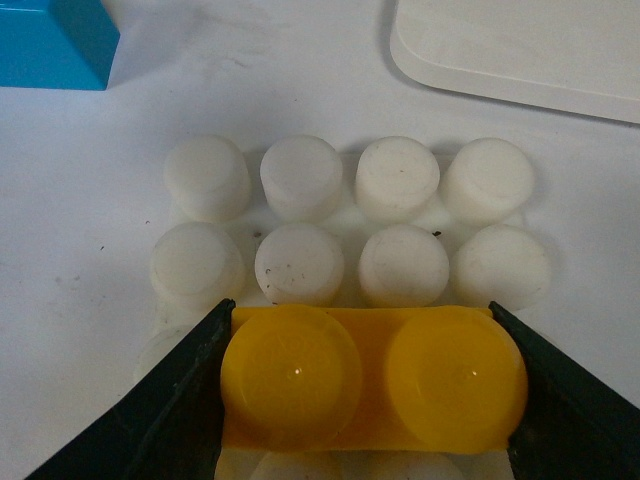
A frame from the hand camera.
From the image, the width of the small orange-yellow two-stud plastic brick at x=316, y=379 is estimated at 0.03 m.
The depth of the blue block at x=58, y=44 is 0.13 m.
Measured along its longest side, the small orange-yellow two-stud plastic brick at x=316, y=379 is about 0.05 m.
